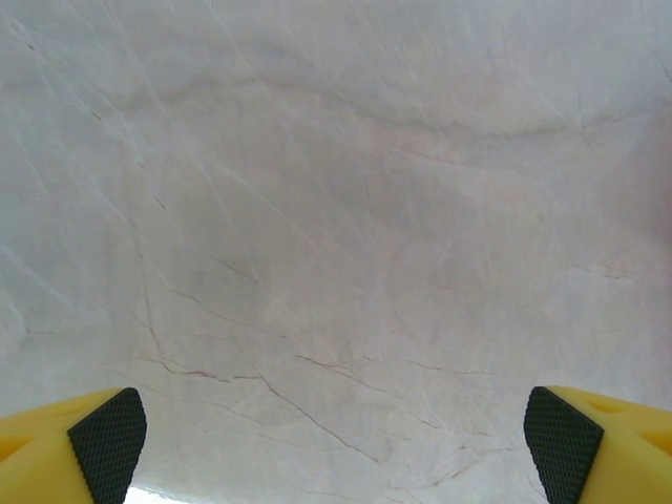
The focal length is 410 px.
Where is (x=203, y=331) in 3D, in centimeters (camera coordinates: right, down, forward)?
(-4.8, 2.9, 15.4)

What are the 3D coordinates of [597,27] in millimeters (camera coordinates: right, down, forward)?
(138, -116, 209)

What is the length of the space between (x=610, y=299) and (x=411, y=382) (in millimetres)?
111

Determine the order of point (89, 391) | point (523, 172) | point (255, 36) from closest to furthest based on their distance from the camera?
point (89, 391), point (255, 36), point (523, 172)

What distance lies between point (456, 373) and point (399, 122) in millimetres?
111

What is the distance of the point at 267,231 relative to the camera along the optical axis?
0.163 metres

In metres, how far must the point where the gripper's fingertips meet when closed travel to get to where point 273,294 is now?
0.075

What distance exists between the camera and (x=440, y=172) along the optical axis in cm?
18.2

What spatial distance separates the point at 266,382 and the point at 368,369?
0.135ft

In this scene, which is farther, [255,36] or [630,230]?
[630,230]

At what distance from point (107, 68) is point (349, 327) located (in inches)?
5.33

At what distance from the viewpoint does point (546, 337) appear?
0.189m

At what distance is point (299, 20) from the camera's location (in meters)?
0.172

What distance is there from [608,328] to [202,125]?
0.679 feet

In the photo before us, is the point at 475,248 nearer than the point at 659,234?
Yes

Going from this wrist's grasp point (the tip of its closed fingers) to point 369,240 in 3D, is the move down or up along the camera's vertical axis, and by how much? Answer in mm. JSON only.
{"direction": "up", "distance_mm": 40}

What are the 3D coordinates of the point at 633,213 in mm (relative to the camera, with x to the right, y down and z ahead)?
(153, -20, 206)

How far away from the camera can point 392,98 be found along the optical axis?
0.180 m

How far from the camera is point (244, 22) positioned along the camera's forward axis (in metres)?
0.167

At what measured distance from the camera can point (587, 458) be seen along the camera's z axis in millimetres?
72

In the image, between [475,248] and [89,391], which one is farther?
[475,248]

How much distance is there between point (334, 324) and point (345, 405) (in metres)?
0.033

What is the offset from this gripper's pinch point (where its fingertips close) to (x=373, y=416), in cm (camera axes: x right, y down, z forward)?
(1.7, 3.1, 7.4)

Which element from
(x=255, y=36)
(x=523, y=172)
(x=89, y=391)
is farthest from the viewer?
(x=523, y=172)

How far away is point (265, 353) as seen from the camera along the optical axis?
0.159 m

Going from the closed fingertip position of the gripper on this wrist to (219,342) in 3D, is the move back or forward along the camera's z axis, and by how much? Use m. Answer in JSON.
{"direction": "forward", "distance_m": 0.063}

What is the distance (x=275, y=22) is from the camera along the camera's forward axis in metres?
0.170
